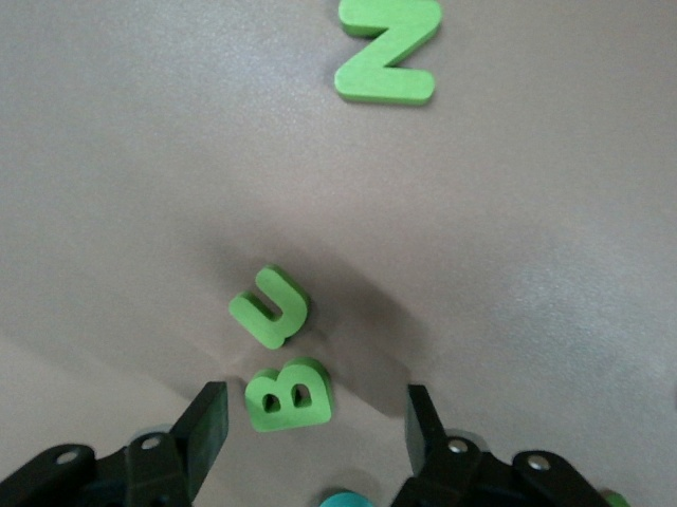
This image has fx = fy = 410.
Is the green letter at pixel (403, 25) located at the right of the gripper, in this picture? Yes.
